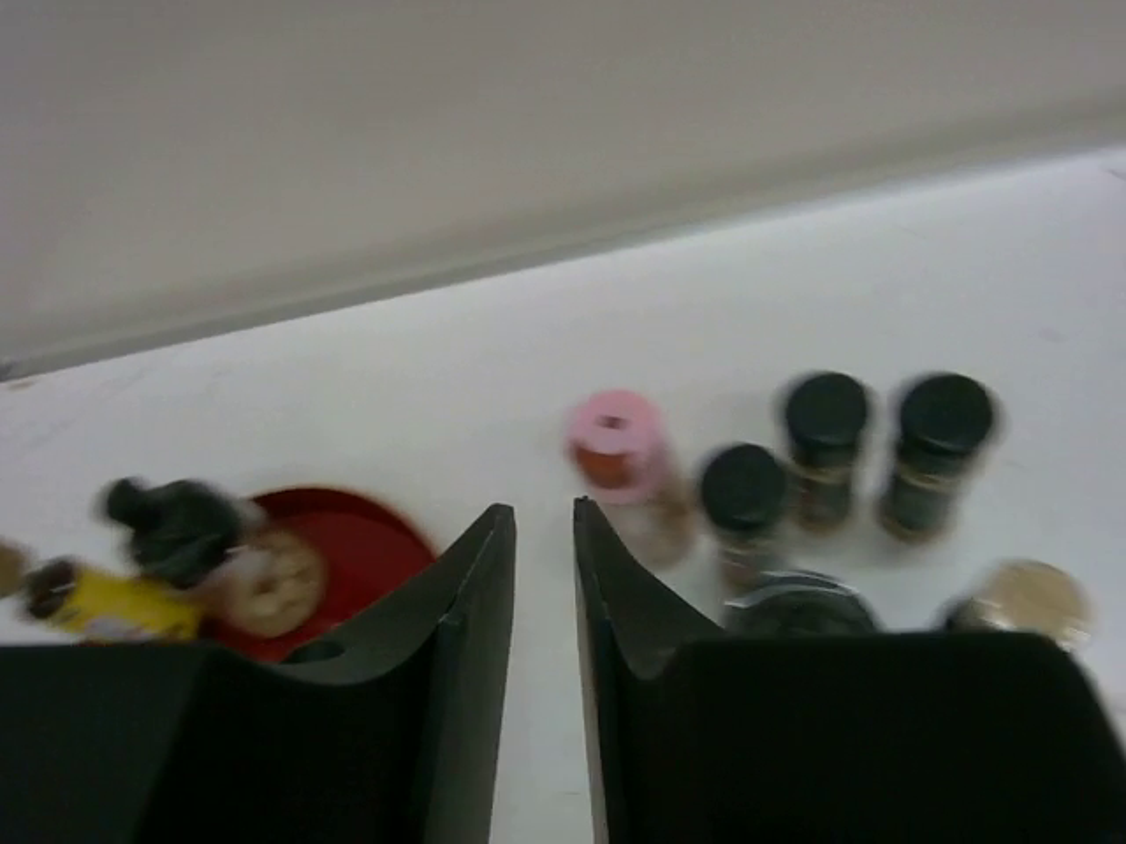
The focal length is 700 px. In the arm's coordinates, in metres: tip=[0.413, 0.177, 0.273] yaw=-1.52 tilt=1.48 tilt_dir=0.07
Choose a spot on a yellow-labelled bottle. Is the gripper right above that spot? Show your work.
Yellow-labelled bottle: at (80, 598)
Going straight down, the gripper lands at: (705, 734)
Offset right in the picture: about -0.316 m
Offset up in the picture: about 0.070 m
Picture right, in the arm's axes = (cos(yaw), sin(yaw)) = (cos(-1.52), sin(-1.52)) = (0.051, -0.999)
Picture up, in the arm's axes = (-sin(yaw), cos(yaw)) = (0.999, 0.051)
Move = offset right * picture right + offset up * picture up = -0.316 * (0.051, -0.999) + 0.070 * (0.999, 0.051) = (0.054, 0.319) m
New position = tip + move = (0.413, 0.177) + (0.054, 0.319) = (0.467, 0.496) m
Distance to move = sqrt(0.054^2 + 0.319^2) = 0.324 m
Lined up (within 0.02 m)? 0.324 >= 0.02, so no
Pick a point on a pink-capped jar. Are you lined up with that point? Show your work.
Pink-capped jar: at (616, 431)
Going straight down, the gripper lands at: (705, 734)
Offset right in the picture: about -0.011 m
Offset up in the picture: about 0.114 m
Picture right, in the arm's axes = (cos(yaw), sin(yaw)) = (cos(-1.52), sin(-1.52)) = (0.051, -0.999)
Picture up, in the arm's axes = (-sin(yaw), cos(yaw)) = (0.999, 0.051)
Move = offset right * picture right + offset up * picture up = -0.011 * (0.051, -0.999) + 0.114 * (0.999, 0.051) = (0.113, 0.017) m
New position = tip + move = (0.413, 0.177) + (0.113, 0.017) = (0.526, 0.194) m
Distance to move = sqrt(0.113^2 + 0.017^2) = 0.114 m
Lined up (within 0.02 m)? 0.114 >= 0.02, so no
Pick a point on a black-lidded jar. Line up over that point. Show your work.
Black-lidded jar: at (827, 403)
Going straight down, the gripper lands at: (705, 734)
Offset right in the picture: about 0.083 m
Offset up in the picture: about 0.111 m
Picture right, in the arm's axes = (cos(yaw), sin(yaw)) = (cos(-1.52), sin(-1.52)) = (0.051, -0.999)
Picture up, in the arm's axes = (-sin(yaw), cos(yaw)) = (0.999, 0.051)
Move = offset right * picture right + offset up * picture up = 0.083 * (0.051, -0.999) + 0.111 * (0.999, 0.051) = (0.115, -0.077) m
New position = tip + move = (0.413, 0.177) + (0.115, -0.077) = (0.528, 0.100) m
Distance to move = sqrt(0.115^2 + (-0.077)^2) = 0.138 m
Lined up before moving (within 0.02 m)? 0.138 >= 0.02, so no
